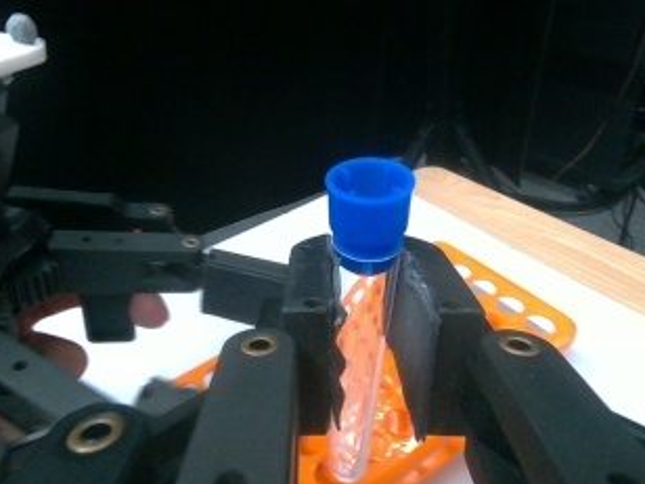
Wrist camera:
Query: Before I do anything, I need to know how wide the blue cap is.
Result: 1.3 cm
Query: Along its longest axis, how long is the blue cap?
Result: 2.0 cm
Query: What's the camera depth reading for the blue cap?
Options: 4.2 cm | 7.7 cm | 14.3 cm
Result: 7.7 cm
